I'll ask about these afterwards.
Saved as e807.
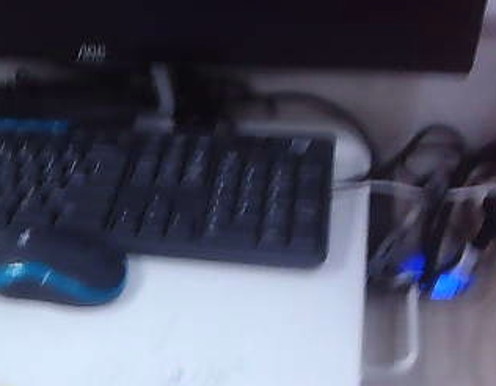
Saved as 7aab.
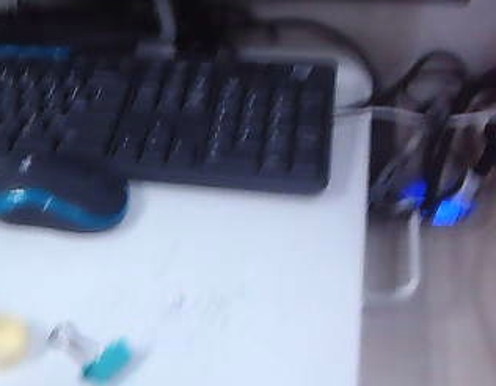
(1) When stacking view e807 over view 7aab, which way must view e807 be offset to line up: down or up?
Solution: up
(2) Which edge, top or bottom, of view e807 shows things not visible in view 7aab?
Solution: top
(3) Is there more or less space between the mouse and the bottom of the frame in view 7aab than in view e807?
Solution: more
